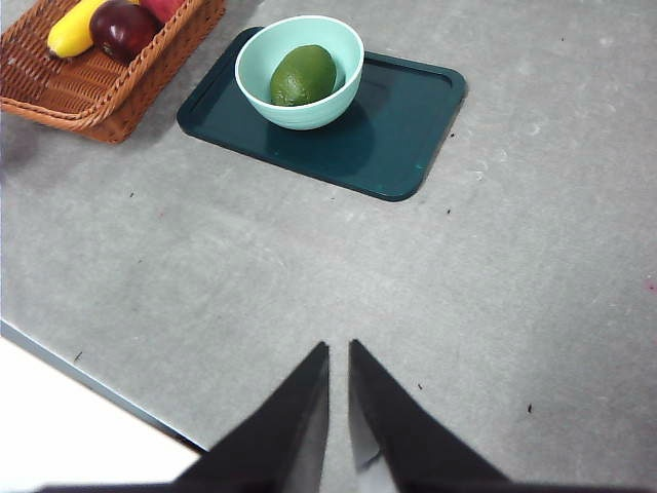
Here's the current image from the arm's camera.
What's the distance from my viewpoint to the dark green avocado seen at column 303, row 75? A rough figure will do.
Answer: About 41 cm.
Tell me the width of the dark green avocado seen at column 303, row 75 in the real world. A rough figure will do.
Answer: About 6 cm.
